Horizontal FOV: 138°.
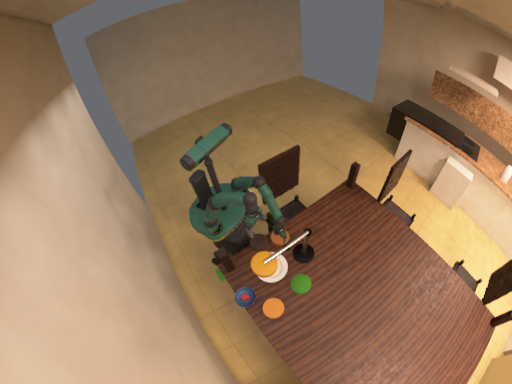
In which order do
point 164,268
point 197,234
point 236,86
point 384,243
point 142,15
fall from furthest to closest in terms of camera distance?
point 236,86 > point 142,15 > point 197,234 > point 164,268 > point 384,243

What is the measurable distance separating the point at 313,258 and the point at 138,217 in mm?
1900

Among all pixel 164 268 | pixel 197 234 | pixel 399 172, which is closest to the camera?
pixel 399 172

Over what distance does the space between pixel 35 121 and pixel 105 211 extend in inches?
32.84

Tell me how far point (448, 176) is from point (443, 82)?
5.471 feet

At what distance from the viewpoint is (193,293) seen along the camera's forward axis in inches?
87.98

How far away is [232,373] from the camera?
1.59 metres

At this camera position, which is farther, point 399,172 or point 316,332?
point 399,172

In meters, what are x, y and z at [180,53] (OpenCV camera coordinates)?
(-1.827, -3.351, 4.146)

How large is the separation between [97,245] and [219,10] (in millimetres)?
5627

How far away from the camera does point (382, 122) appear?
13.787 feet

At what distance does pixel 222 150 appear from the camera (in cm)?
397.6

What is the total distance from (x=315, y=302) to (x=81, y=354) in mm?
1444

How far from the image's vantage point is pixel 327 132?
404.6 cm

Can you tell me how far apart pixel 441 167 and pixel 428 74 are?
90.06 inches

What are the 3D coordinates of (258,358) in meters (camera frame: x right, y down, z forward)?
(0.025, 1.692, 1.692)

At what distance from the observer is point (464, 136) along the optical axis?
91.97 inches

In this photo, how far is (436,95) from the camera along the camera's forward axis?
253.1cm

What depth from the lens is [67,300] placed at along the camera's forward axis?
1.554 ft

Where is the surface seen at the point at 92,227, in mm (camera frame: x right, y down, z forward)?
(-963, 209, 978)

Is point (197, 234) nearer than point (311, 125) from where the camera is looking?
Yes

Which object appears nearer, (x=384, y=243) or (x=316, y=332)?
(x=316, y=332)

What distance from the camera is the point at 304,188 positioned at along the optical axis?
312.7 centimetres
